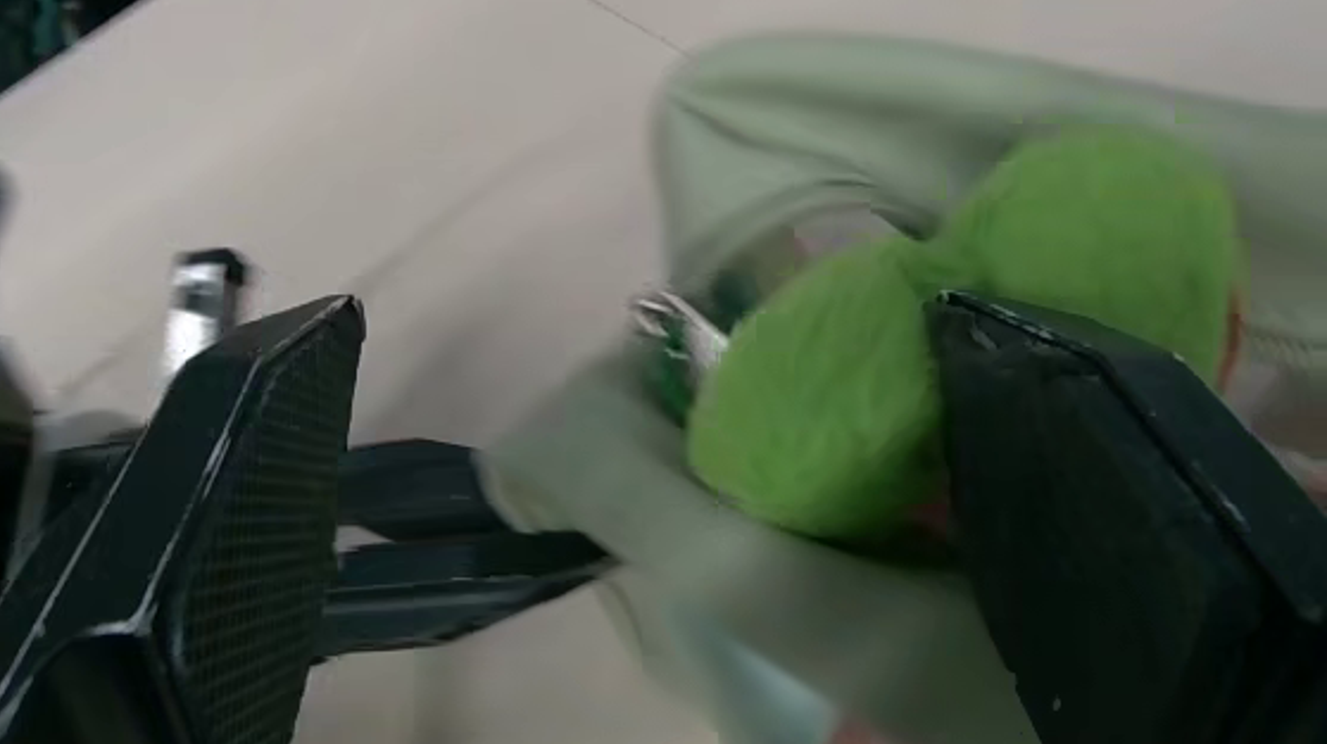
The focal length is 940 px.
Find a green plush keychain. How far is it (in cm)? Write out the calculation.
Position in the image: (1107, 224)
Edges: (690, 462), (1233, 208)
Apparent size = √((1233 − 690)² + (462 − 208)²) = 599 px
Actual size ≈ 6.6 cm
Depth = focal length × actual size ÷ apparent size = 940 × 6.6 ÷ 599 = 10.4 cm
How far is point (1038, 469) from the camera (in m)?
0.075
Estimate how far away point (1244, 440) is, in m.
0.065
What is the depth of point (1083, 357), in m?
0.074
